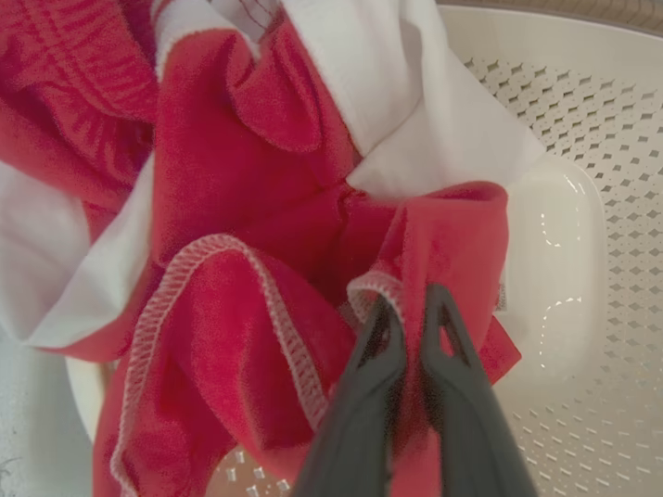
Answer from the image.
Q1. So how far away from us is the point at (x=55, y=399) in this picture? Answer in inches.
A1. 11.8 inches, roughly.

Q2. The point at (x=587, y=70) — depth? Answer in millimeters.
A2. Looks like 176 millimeters.

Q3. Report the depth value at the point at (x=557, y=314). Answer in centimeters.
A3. I'd estimate 29.0 centimeters.

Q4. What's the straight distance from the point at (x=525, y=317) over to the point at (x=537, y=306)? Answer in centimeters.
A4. Around 1.1 centimeters, point to point.

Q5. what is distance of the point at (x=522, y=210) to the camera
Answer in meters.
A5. The camera is 0.281 meters from the point at (x=522, y=210).

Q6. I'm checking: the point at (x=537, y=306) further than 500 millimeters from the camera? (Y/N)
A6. N

